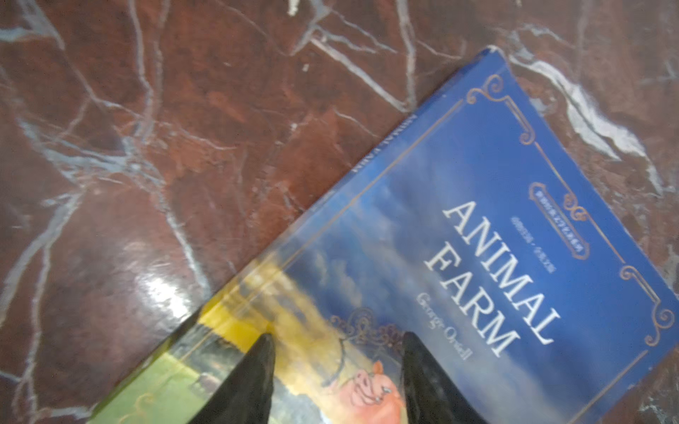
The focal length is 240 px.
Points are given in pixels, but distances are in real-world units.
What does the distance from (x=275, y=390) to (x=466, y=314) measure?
0.09 metres

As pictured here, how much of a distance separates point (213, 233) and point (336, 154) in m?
0.06

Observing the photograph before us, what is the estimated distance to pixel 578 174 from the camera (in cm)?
10.8

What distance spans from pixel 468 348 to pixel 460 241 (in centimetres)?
4.5

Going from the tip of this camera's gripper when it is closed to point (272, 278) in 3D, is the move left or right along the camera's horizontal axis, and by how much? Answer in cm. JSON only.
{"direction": "left", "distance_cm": 2.6}

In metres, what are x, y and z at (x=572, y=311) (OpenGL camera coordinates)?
(0.109, -0.044, -0.110)

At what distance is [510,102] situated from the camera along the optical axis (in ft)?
0.33

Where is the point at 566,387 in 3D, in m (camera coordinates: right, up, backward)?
(0.107, -0.078, -0.111)

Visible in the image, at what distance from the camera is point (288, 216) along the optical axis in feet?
0.34

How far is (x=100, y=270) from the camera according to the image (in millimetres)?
93

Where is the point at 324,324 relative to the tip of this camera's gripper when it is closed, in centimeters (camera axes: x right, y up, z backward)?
(-0.6, 0.6, -0.2)

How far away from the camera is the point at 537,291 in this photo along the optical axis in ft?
0.35

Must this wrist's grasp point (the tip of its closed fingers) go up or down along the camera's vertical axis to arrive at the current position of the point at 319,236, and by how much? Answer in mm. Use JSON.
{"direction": "up", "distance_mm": 40}

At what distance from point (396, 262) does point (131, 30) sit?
0.433 feet

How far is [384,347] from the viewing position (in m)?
0.10

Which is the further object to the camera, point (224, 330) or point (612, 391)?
point (612, 391)

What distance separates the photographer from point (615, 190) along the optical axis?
0.439ft

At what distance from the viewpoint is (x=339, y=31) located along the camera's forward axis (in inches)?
3.98

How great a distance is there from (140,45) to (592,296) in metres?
0.22

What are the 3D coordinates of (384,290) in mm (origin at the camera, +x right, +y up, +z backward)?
(19, -32, -100)

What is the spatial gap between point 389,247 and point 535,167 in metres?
0.07

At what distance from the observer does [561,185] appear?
0.11 m

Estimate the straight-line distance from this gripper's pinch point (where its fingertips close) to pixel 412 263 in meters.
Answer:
0.04

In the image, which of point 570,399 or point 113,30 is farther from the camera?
point 570,399
